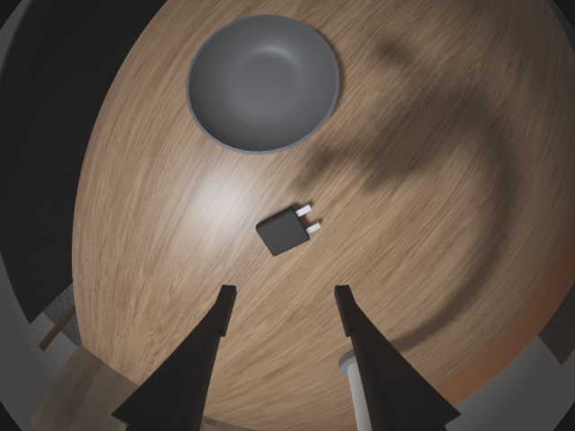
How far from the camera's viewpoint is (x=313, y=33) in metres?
0.134

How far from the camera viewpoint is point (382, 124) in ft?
0.624

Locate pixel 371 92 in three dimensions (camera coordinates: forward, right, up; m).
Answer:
(0.179, 0.085, 0.125)

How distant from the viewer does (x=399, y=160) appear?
20.3 centimetres

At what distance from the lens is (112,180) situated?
0.209 meters

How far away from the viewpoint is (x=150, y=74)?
167mm

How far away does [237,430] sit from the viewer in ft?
1.696

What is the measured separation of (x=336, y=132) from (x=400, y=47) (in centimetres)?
13.2

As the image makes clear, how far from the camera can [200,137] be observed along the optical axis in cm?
19.6

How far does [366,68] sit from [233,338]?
1.337 ft

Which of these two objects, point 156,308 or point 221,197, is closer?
point 221,197

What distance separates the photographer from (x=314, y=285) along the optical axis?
25.8cm

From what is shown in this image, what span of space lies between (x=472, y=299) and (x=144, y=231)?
0.572m

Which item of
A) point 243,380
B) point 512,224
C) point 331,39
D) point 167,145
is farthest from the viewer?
point 243,380

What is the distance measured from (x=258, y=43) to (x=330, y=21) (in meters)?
0.081

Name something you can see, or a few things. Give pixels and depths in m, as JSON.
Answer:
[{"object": "bowl", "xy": [262, 84], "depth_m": 0.175}, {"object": "charger", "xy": [285, 230], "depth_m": 0.215}]

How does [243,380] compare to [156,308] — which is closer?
[156,308]

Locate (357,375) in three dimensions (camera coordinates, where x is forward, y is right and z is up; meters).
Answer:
(0.270, 0.115, -0.266)
